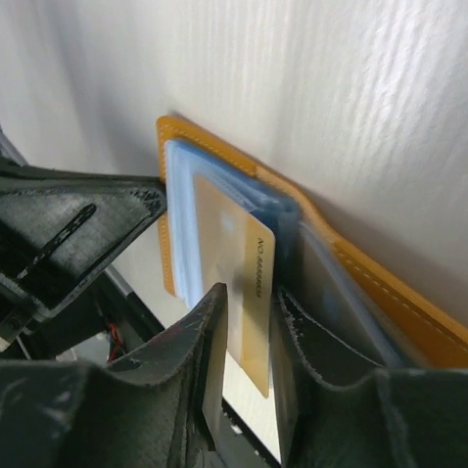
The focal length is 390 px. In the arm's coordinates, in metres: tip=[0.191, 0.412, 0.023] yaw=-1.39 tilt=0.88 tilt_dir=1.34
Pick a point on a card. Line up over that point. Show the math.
Card: at (236, 244)
Spot straight below the gripper: (249, 290)
Offset right in the picture: about -0.003 m
Offset up in the picture: about 0.022 m
Picture right, in the arm's axes = (cos(yaw), sin(yaw)) = (cos(-1.39), sin(-1.39)) = (0.180, -0.984)
Picture up, in the arm's axes = (-sin(yaw), cos(yaw)) = (0.984, 0.180)
Move = offset right * picture right + offset up * picture up = -0.003 * (0.180, -0.984) + 0.022 * (0.984, 0.180) = (0.021, 0.007) m
Target = tip + move = (0.191, 0.412) + (0.021, 0.007) = (0.212, 0.419) m
Length of the move = sqrt(0.021^2 + 0.007^2) = 0.022 m
Lined up before moving (within 0.02 m)? 0.022 >= 0.02, so no
